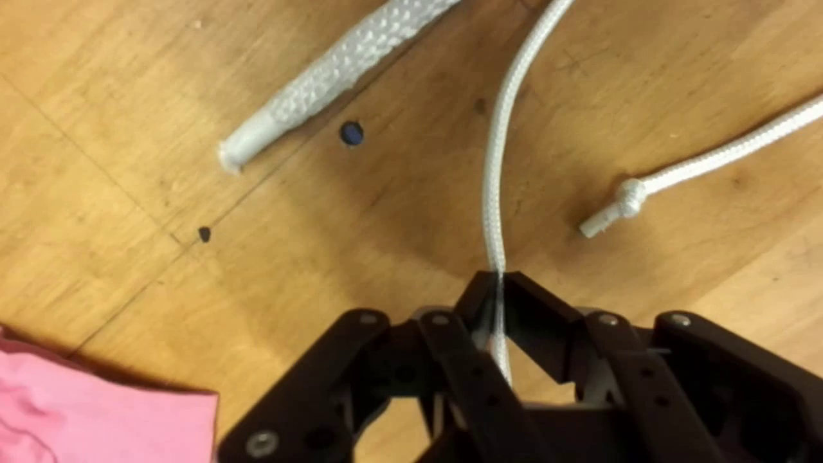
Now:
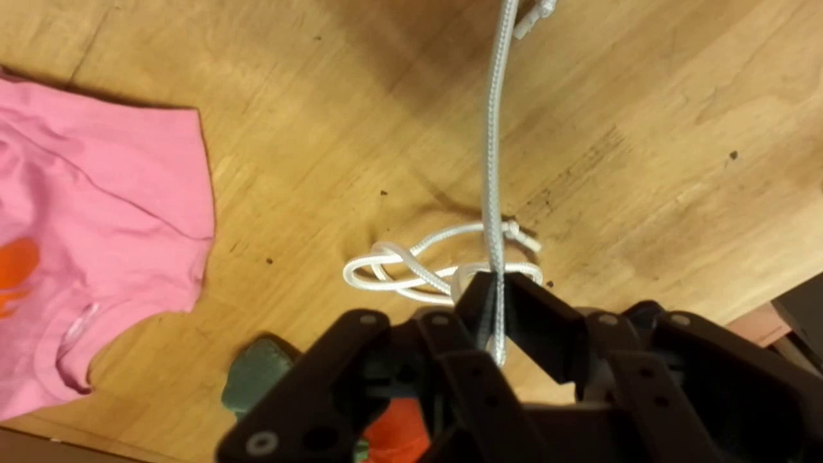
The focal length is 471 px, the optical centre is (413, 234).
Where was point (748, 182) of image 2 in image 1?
out of view
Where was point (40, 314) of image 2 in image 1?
out of view
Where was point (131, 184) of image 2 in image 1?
out of view
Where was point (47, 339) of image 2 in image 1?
out of view
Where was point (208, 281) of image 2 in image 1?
out of view
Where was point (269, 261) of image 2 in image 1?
out of view
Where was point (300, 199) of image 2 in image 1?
out of view
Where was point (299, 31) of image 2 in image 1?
hidden
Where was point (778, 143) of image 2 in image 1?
out of view
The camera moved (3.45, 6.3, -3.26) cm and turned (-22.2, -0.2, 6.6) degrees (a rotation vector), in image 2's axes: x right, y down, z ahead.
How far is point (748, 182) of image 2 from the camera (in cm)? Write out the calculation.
In image 1: out of view, so can't triangulate
Depth ≈ 29.9 cm
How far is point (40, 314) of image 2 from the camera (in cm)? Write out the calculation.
In image 1: out of view, so can't triangulate
Depth ≈ 30.6 cm
